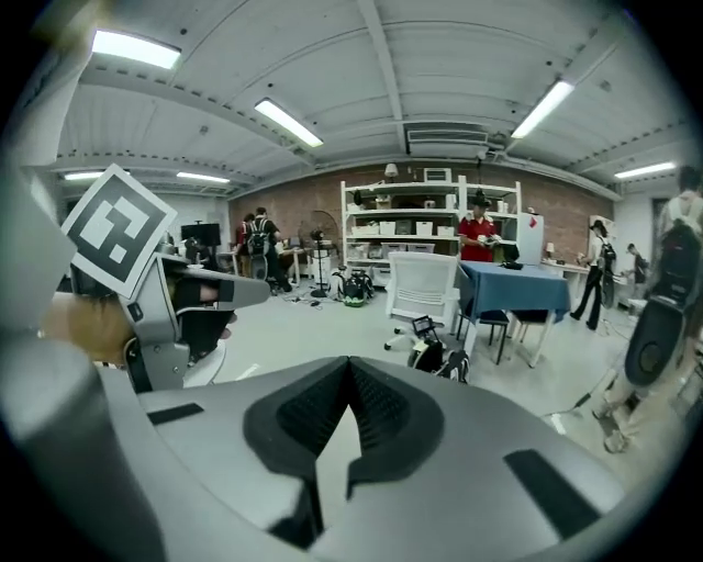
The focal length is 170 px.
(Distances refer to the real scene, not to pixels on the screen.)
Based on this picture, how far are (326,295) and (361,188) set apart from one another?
1897mm

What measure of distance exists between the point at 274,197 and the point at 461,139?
13.938 ft

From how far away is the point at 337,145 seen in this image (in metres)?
2.63

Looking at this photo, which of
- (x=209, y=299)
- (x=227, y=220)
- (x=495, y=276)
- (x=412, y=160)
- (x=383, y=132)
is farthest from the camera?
(x=227, y=220)

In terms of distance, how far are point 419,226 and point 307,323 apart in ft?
7.19

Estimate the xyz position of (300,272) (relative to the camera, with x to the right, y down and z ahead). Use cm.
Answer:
(-127.8, -15.3, 388.2)

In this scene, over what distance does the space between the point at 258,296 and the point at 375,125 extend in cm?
287.0

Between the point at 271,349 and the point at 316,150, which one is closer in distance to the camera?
the point at 271,349

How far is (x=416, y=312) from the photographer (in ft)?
3.83

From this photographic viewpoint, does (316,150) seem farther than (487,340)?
Yes

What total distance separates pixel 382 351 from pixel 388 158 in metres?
3.25

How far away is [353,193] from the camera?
2.81 metres

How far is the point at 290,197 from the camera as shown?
145.00 inches

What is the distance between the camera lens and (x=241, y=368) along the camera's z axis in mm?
1144

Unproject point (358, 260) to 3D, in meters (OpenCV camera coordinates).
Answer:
(0.091, -0.318, 2.828)

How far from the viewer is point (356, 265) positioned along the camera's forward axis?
300.9cm

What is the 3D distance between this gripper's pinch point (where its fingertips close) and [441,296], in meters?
1.17

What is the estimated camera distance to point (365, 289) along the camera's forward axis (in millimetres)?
2372

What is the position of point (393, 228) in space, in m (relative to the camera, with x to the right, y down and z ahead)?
(0.657, -0.818, 2.582)

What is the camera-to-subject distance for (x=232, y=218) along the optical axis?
14.904 ft

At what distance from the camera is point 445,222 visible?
2606 millimetres

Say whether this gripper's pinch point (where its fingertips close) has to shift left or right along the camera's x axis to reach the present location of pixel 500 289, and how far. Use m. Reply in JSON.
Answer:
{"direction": "right", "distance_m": 0.960}

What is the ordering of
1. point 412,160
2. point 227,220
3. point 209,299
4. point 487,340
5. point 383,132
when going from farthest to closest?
point 227,220
point 412,160
point 383,132
point 487,340
point 209,299

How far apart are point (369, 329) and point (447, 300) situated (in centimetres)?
91.9

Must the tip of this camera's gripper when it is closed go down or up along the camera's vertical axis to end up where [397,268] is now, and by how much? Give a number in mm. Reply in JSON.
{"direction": "up", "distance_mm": 129}

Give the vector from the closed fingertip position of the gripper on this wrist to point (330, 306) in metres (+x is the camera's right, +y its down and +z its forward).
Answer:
(-0.327, 0.346, 2.231)

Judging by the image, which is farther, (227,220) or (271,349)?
(227,220)
